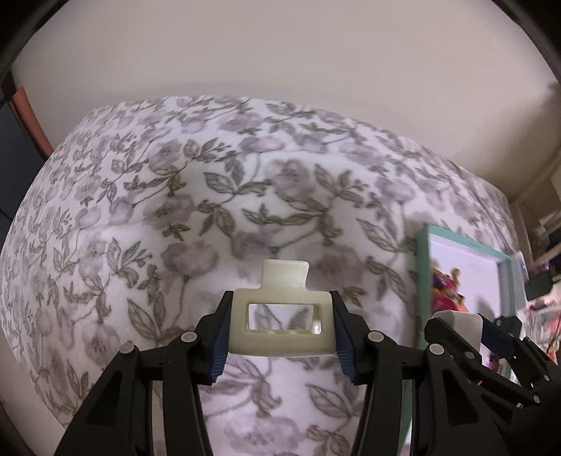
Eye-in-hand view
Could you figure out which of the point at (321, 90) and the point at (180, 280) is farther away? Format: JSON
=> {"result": "point at (321, 90)"}
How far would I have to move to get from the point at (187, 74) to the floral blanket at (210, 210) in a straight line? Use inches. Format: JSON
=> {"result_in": 14.3}
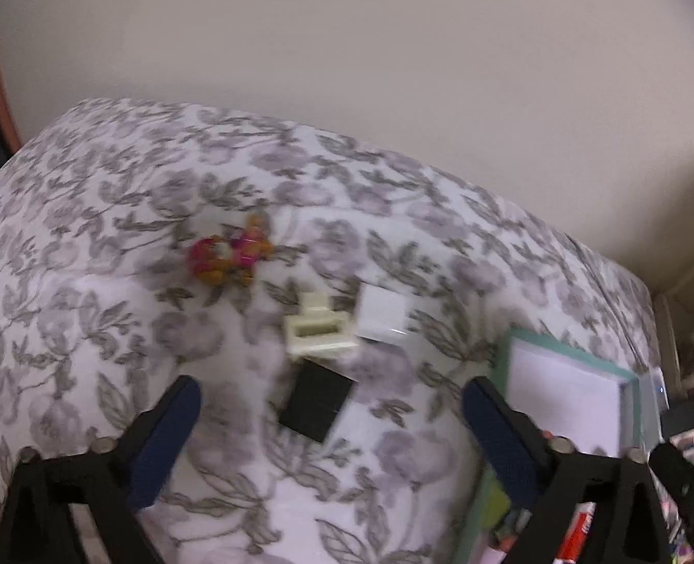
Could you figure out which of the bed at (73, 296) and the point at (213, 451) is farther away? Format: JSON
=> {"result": "bed at (73, 296)"}
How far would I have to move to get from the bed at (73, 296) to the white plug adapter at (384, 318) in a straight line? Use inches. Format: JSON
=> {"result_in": 11.9}
